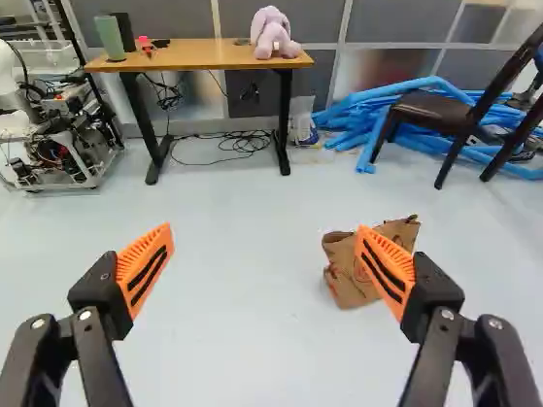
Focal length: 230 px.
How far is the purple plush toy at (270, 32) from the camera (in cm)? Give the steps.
Physical span: about 23.6 cm
Edge pixels: (262, 8), (278, 54)
Span in the image = sqrt((278 - 262)^2 + (54 - 8)^2) = 49 px
Depth = focal length * physical span / span in the image = 230 * 23.6 / 49 = 110.8 cm
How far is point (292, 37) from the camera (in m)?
1.536
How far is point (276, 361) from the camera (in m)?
0.810
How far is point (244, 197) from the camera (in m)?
1.412
